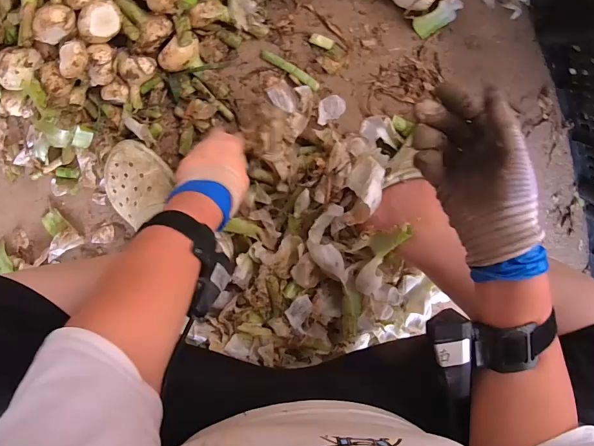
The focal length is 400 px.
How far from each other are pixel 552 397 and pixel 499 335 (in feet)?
0.255

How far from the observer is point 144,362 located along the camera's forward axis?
256mm

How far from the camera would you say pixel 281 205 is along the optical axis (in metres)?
0.520

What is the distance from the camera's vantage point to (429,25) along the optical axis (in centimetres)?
47.8

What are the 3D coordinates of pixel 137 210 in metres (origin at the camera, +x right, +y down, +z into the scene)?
(-0.211, -0.018, 0.500)

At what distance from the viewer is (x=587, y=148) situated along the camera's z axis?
487 mm

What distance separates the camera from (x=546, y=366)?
251 millimetres

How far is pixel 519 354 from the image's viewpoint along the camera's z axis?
24.8 centimetres

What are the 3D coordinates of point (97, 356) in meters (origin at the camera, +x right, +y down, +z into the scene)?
(-0.121, 0.080, 0.211)

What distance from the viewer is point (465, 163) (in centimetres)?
29.3

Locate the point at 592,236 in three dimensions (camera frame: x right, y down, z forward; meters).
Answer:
(0.523, 0.017, 0.561)

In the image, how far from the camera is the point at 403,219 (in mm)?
461

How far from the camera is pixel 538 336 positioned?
9.88 inches
